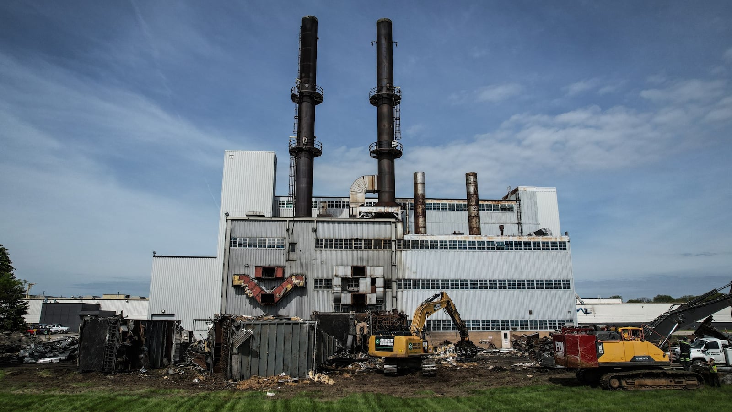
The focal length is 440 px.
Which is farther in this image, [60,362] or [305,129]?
[305,129]

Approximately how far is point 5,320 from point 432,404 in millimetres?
43435

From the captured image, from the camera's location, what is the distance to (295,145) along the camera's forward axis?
153 ft

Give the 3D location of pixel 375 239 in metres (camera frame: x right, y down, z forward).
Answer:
(0.87, 2.99, 39.00)

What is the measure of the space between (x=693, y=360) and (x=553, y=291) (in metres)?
18.2

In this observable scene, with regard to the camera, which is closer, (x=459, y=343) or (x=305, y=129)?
(x=459, y=343)

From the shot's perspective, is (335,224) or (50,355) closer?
(50,355)

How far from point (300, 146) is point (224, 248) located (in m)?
13.9

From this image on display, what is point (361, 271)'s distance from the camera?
124 feet

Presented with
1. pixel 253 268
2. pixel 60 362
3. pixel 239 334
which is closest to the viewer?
pixel 239 334

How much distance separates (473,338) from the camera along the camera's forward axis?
3844cm

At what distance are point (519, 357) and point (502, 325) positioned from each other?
8.20 meters

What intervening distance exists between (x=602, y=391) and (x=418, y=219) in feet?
105

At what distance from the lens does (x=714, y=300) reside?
2092cm

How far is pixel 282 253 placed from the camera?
37.6 meters

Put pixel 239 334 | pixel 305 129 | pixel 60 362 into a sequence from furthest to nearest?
pixel 305 129 → pixel 60 362 → pixel 239 334

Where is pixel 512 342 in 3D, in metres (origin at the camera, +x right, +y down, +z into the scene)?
(12.85, 12.01, 38.56)

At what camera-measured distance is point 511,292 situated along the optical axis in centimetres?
4000

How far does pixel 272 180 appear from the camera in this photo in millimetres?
47938

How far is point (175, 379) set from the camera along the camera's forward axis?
68.3 ft

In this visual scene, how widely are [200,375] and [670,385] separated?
68.7 feet

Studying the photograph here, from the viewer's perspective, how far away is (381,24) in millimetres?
50531

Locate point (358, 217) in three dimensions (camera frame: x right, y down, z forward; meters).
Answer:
(-0.77, 1.14, 44.62)
